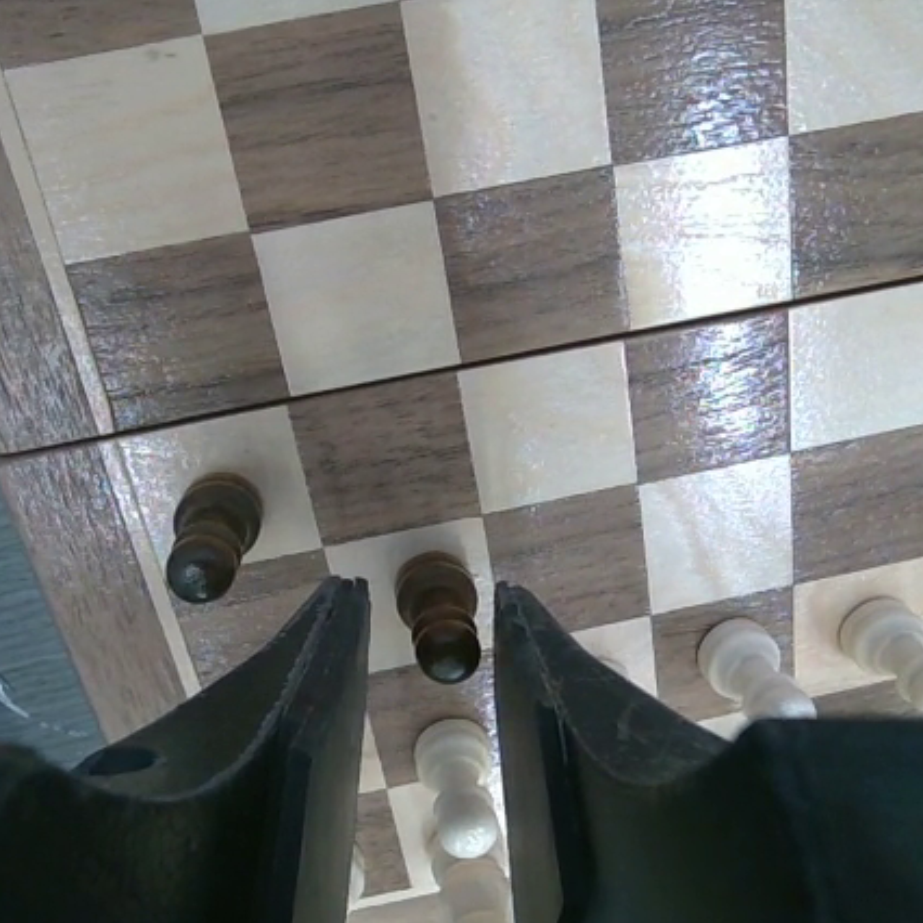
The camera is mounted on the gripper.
Prompt: Is the robot's tool lined up with the small dark brown wooden pawn at [219, 510], allowing 1.7 centimeters of error?
Response: nope

Prompt: Distance the end effector must still advance to draw level with the small dark brown wooden pawn at [219, 510] (centimeters)?
Response: around 1.0 centimeters

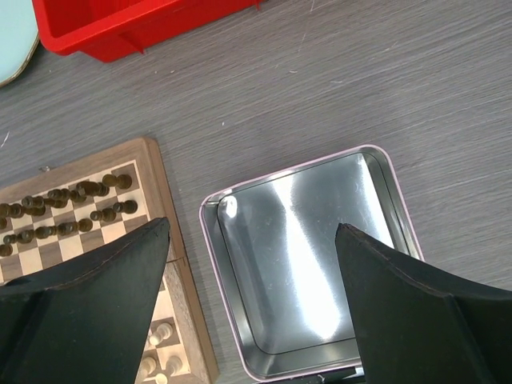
Prompt: Distance the end effector must still advance to draw level with the shiny silver rectangular metal tray at [269, 226] (centimeters)?
Response: around 10.8 centimeters

